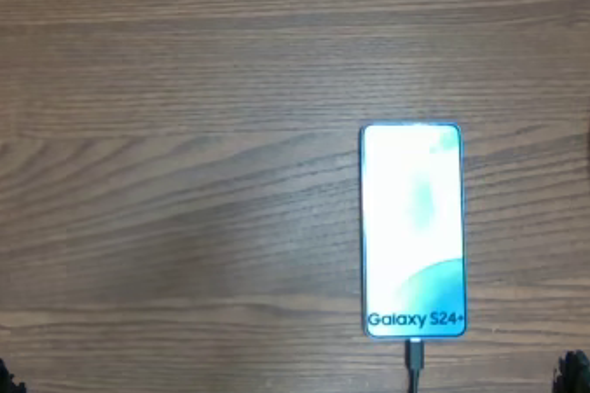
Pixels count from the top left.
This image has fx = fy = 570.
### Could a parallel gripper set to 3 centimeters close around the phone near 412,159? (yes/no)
no

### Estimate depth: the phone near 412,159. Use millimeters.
approx. 419 millimeters

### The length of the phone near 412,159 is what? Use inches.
approx. 6.0 inches

